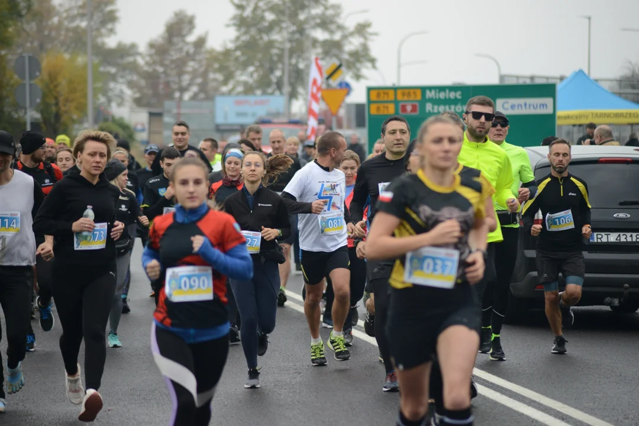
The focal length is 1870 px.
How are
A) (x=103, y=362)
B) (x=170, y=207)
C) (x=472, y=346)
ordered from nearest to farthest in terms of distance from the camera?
1. (x=472, y=346)
2. (x=103, y=362)
3. (x=170, y=207)

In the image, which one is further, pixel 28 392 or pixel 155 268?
pixel 28 392

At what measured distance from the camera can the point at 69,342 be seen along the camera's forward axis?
44.4ft

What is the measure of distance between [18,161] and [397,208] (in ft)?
39.6

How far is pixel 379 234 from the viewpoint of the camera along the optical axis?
31.0 feet

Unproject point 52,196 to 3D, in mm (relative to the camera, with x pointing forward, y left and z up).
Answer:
(13597, 1934, 118)

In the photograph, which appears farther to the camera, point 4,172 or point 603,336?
point 603,336

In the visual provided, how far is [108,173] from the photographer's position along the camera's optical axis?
57.1 ft

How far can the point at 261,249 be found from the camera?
1578cm

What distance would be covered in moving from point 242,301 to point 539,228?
3.71 metres

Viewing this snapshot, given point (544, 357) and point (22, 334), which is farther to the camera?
point (544, 357)

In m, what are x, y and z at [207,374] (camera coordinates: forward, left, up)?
(10.14, 0.61, -0.87)

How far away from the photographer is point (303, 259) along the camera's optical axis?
17.3 m

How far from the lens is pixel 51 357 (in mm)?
18139

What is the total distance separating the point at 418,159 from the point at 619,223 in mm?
7014

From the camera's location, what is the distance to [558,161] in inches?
698

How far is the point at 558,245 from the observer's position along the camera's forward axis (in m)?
17.8

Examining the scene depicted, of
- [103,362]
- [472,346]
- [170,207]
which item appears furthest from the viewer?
[170,207]

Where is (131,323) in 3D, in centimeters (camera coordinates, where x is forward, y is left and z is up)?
(2202, 221, -130)

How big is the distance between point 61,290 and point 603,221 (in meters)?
7.71

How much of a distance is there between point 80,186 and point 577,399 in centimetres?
399

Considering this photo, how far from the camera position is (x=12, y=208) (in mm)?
14364

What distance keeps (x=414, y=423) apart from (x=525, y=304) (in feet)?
36.2
